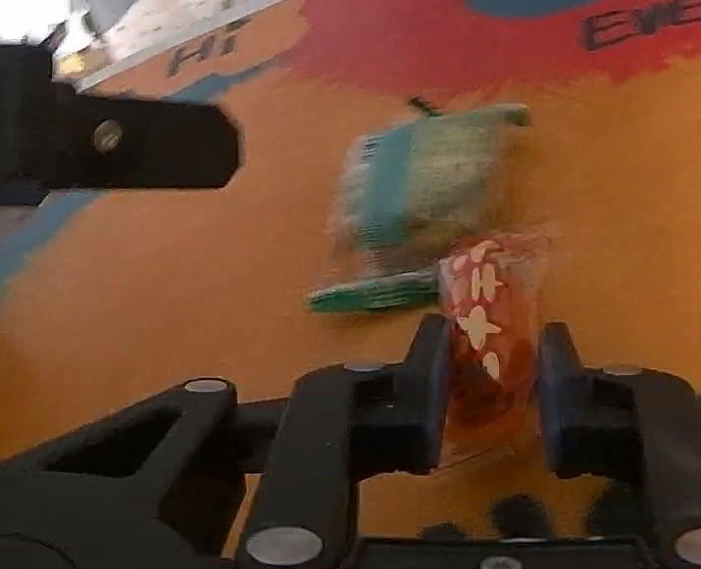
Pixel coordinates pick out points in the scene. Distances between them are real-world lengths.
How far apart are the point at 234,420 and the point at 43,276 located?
0.852ft

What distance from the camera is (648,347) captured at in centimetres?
16.8

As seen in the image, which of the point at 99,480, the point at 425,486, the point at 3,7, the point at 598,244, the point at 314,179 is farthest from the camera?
the point at 3,7

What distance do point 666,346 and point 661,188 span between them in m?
0.058

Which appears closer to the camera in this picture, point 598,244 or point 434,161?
point 598,244

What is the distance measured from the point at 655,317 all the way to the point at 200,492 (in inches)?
5.14

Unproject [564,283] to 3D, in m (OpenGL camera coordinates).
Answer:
(0.057, 0.000, -0.193)

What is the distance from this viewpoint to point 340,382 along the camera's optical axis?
0.318 feet

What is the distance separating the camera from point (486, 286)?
0.453 ft

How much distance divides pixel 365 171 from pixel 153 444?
15.2 cm

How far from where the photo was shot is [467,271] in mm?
143

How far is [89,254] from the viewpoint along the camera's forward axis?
0.316 m

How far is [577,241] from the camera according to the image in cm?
20.1

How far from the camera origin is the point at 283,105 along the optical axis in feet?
1.099

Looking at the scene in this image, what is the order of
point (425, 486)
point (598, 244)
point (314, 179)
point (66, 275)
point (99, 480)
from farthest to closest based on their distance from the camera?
point (66, 275) → point (314, 179) → point (598, 244) → point (425, 486) → point (99, 480)

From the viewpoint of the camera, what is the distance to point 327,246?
0.248 m

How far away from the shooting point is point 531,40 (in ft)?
0.939

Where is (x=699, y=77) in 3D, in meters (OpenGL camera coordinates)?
(0.120, 0.070, -0.225)

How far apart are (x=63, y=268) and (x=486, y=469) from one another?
22.7 centimetres

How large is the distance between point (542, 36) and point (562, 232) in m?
0.120

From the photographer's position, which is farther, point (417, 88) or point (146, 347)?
point (417, 88)

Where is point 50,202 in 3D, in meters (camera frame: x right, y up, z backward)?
(-0.164, 0.038, -0.373)
